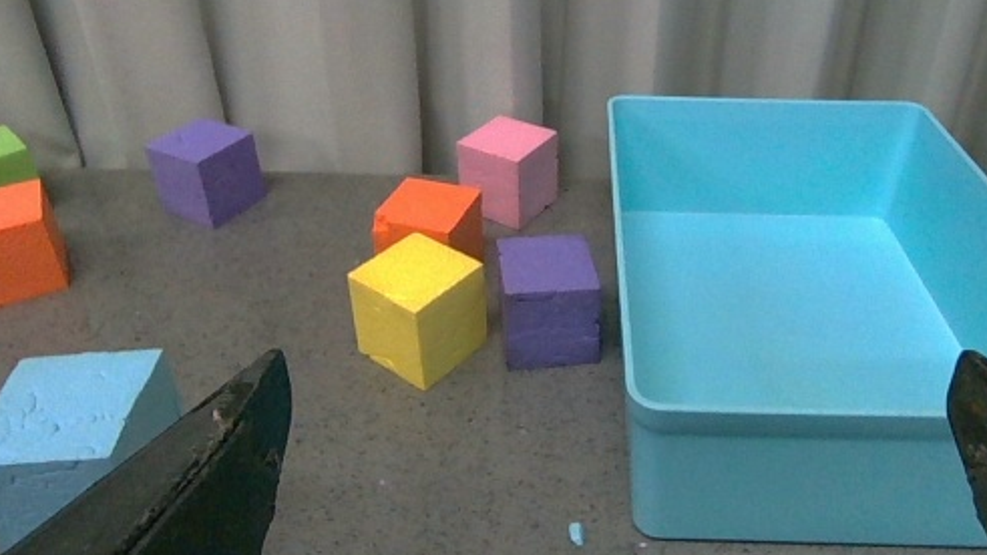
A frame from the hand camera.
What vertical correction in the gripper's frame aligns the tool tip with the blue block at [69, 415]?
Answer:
Down 17.6 cm
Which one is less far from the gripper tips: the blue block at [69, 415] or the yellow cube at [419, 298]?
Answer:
The blue block
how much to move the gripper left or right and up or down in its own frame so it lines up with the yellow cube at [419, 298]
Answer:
Left 7.8 cm / down 21.7 cm
